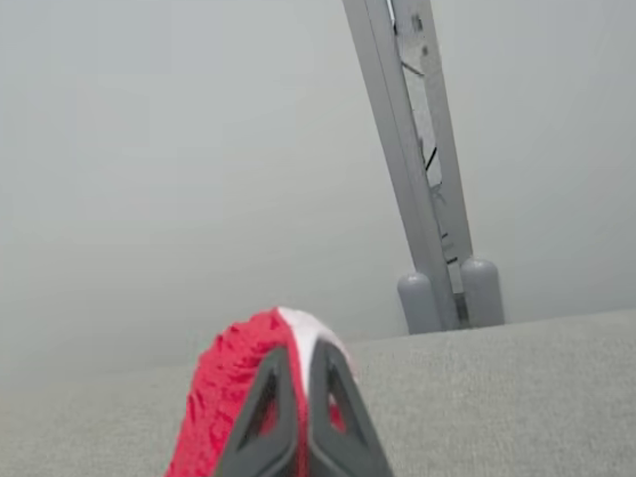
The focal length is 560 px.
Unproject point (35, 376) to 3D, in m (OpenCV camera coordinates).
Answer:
(-0.457, 0.221, 0.873)

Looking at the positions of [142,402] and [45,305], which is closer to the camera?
[142,402]

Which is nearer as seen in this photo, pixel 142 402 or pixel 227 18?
pixel 142 402

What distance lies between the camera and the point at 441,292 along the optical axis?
66.2cm

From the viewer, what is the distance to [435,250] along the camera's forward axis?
0.641 m

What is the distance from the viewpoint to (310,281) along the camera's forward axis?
2.245 feet

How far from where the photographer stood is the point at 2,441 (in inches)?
16.25

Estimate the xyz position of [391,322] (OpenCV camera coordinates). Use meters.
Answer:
(0.090, 0.105, 0.695)

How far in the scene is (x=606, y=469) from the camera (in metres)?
0.245

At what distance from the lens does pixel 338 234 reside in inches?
25.47

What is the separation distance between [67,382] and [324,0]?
408 mm

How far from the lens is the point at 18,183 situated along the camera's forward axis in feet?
2.252

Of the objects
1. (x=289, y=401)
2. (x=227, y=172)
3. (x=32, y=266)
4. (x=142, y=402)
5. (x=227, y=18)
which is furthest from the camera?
(x=32, y=266)

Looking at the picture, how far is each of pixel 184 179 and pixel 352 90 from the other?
21.3 cm

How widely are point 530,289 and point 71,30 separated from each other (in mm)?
564

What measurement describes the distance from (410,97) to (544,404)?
35.8cm

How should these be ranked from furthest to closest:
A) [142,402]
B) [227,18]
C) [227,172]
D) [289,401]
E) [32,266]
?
[32,266]
[227,172]
[227,18]
[142,402]
[289,401]

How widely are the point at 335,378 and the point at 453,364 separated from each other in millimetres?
270

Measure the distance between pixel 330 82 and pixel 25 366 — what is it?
2.206 feet

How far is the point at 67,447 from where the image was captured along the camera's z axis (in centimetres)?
37.6

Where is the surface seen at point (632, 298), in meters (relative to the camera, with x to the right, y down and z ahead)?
(0.348, 0.067, 0.631)

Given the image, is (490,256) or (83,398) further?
(490,256)

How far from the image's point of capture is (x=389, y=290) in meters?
0.673
